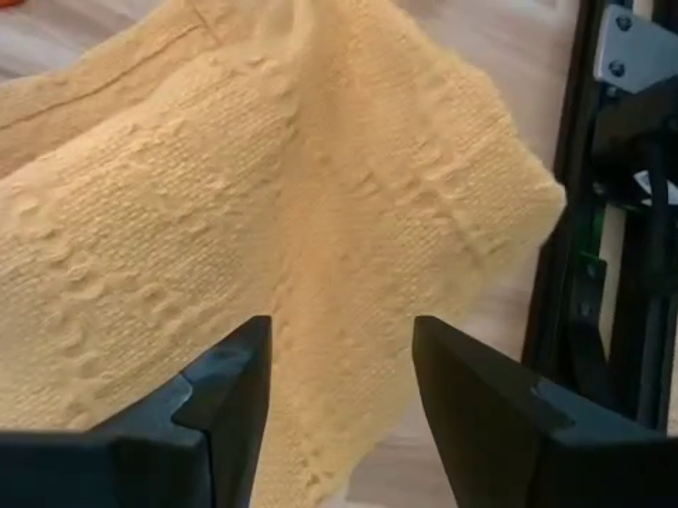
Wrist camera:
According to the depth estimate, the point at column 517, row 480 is 0.07 m from the camera.
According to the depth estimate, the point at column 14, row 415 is 0.14 m from the camera.
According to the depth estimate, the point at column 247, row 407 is 0.08 m from the camera.
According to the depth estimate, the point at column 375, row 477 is 0.24 m from the camera.
